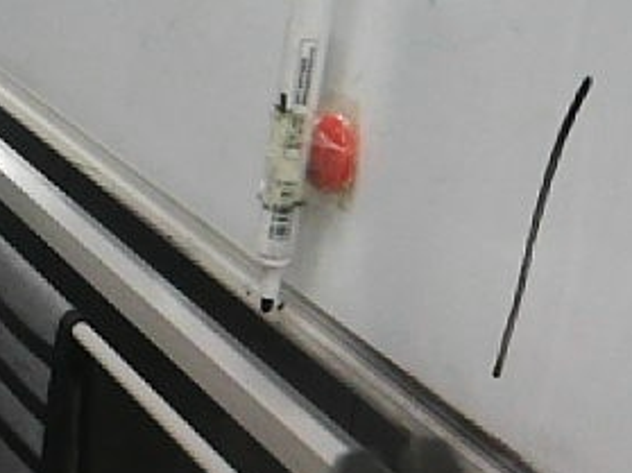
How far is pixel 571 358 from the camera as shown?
0.33m

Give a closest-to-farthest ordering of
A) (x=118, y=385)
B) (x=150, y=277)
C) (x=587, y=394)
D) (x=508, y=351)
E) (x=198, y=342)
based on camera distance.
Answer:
(x=587, y=394)
(x=508, y=351)
(x=198, y=342)
(x=150, y=277)
(x=118, y=385)

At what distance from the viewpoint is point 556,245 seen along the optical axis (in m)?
0.33

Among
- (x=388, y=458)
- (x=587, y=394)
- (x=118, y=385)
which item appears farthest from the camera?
(x=118, y=385)

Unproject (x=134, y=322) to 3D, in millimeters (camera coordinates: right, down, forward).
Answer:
(-87, 42, 547)

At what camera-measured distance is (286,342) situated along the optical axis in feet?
1.49

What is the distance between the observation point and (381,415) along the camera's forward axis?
40.4cm

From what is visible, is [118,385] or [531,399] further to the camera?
[118,385]

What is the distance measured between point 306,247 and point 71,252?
0.20 m

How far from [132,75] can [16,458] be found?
284 mm

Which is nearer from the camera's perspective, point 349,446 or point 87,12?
point 349,446

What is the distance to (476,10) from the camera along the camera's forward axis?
0.34m

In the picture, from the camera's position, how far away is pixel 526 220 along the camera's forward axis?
0.34 meters

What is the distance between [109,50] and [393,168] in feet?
0.69

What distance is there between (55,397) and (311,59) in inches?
13.08

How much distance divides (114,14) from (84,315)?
17.5 centimetres

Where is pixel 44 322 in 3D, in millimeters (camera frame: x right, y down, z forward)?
(-153, 48, 642)

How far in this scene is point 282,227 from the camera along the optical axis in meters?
0.41

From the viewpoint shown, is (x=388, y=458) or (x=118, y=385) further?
(x=118, y=385)

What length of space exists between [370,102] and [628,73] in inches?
4.40

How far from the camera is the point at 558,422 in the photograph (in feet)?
1.11

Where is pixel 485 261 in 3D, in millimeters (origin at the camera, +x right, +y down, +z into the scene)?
(55, 8, 354)

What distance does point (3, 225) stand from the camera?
0.70 metres
